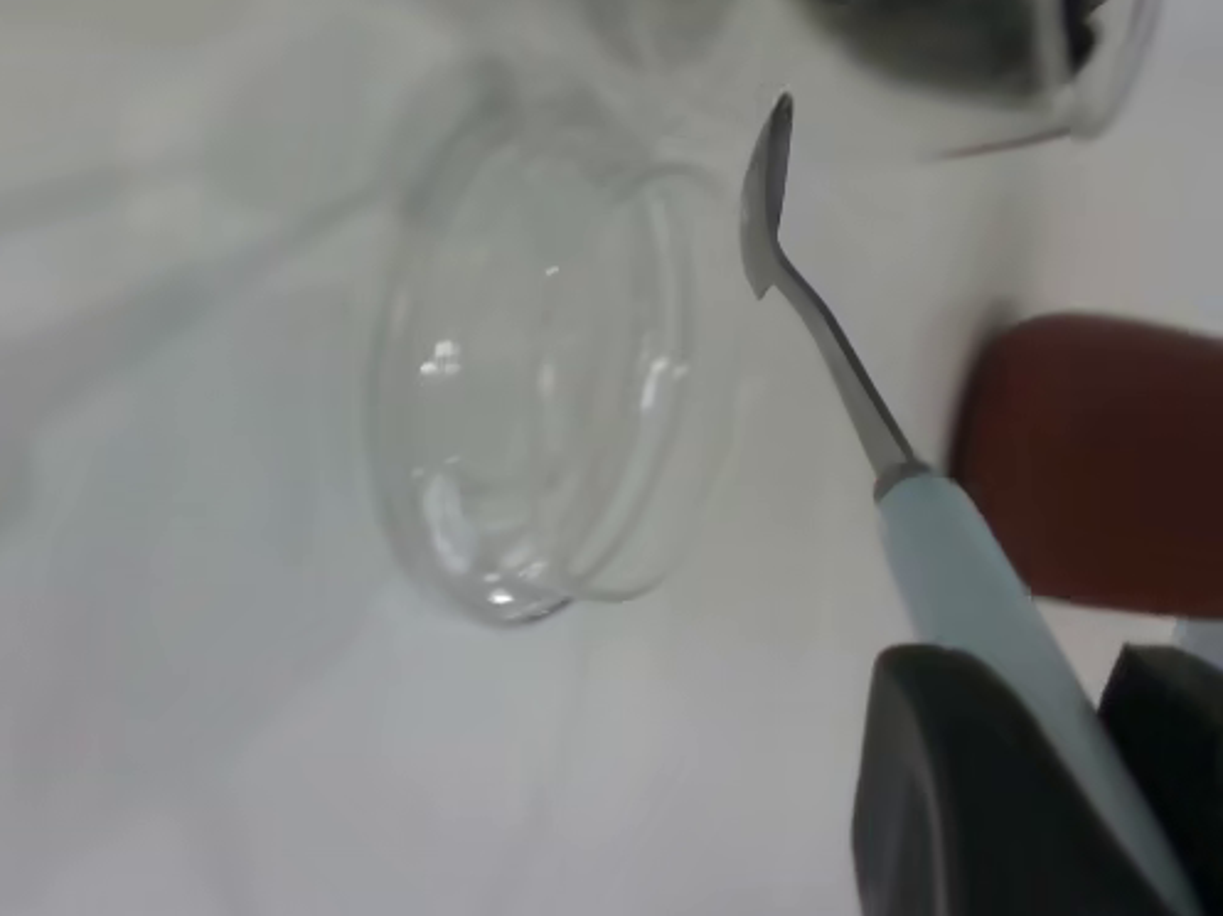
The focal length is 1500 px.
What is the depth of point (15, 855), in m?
0.19
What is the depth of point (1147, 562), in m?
0.44
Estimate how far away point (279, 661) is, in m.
0.23
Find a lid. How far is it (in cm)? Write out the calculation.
Pixel: (552, 387)
Endpoints: (510, 622), (604, 111)
Size in pixels = √((604 - 510)² + (622 - 111)²) = 520 px
Physical size ≈ 9.5 cm
Depth = focal length · physical size / size in pixels = 1500 · 9.5 / 520 = 27.4 cm
